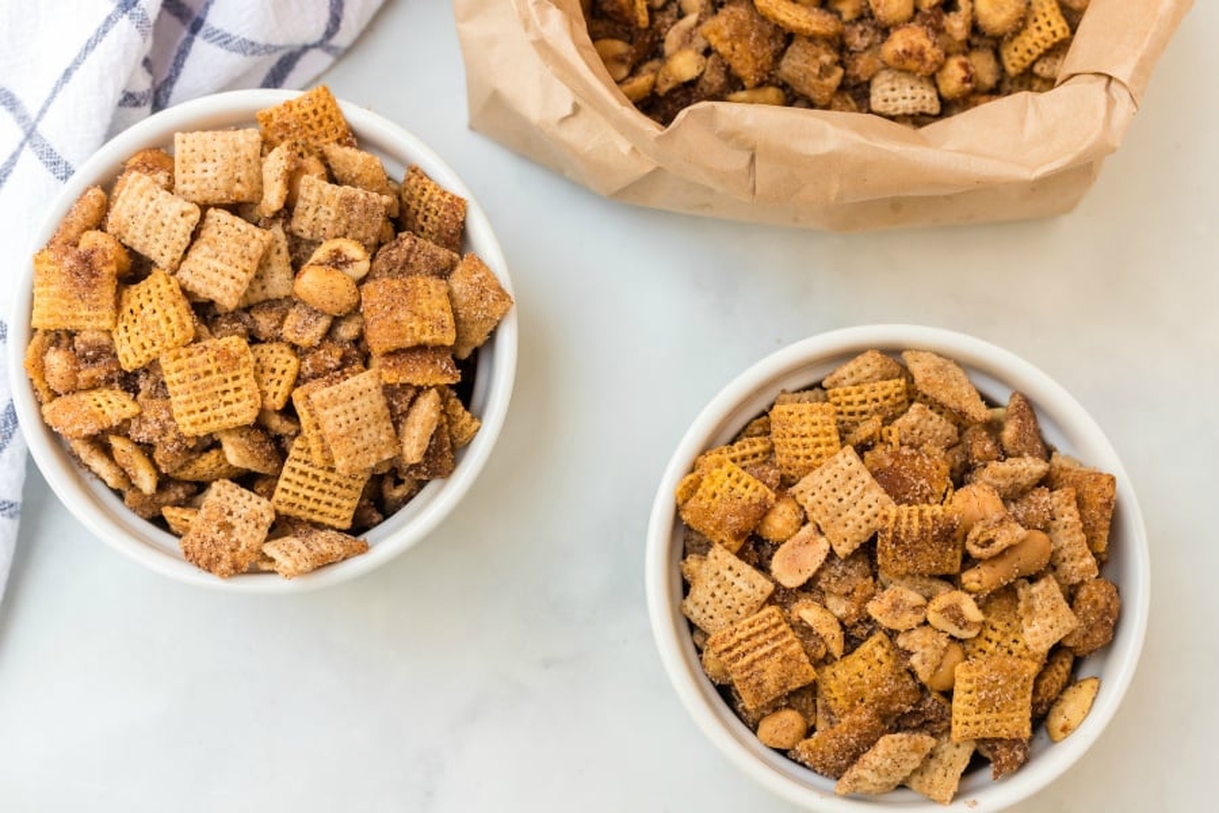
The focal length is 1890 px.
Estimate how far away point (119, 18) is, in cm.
47.1
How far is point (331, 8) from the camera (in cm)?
48.8
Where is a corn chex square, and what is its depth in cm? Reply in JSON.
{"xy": [843, 500], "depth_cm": 43.0}
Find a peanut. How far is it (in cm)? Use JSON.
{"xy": [1009, 564], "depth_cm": 42.4}
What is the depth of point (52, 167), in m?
0.474
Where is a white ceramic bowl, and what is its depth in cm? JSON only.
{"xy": [163, 542], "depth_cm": 44.6}
